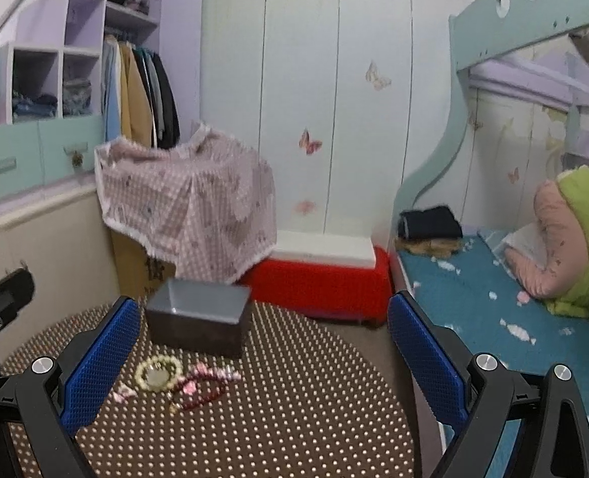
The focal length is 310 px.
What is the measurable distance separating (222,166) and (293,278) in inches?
25.50

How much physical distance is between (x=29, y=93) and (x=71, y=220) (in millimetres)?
619

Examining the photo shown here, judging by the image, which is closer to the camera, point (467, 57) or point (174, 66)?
point (467, 57)

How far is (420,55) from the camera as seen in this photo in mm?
1352

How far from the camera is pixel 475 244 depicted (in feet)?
5.08

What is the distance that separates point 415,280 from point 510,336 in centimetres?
48.5

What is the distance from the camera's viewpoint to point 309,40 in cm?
141.4

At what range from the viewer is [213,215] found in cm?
110.8

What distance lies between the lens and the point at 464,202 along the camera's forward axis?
158.9 centimetres

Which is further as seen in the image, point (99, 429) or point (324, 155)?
point (324, 155)

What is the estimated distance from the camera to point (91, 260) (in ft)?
3.48

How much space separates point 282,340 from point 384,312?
117.3 cm

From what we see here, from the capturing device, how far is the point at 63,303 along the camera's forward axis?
0.91m

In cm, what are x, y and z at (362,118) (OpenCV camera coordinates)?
(37.0, -62.6, 153.5)

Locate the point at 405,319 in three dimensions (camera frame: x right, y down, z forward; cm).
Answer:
(4.0, 2.9, 10.4)

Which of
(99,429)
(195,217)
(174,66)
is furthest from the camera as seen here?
(174,66)

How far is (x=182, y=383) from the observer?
14.03 inches

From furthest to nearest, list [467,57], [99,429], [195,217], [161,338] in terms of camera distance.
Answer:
[467,57], [195,217], [161,338], [99,429]

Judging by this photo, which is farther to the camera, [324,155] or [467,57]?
[324,155]

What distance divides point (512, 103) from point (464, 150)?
44.0cm

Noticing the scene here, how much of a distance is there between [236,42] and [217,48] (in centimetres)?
11.8

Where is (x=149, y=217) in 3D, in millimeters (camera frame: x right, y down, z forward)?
(-524, -72, 1045)

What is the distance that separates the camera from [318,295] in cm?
152.9
